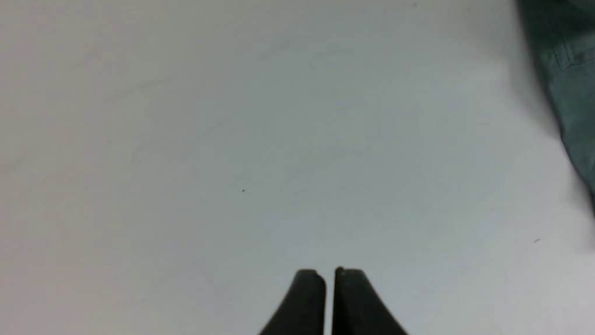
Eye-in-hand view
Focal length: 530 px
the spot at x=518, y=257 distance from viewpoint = 31.8 centimetres
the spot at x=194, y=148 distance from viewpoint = 26.6 centimetres
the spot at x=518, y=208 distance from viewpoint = 31.3 centimetres
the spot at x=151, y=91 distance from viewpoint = 25.9 centimetres
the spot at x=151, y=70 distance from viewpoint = 25.8 centimetres
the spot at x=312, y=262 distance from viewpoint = 28.8 centimetres
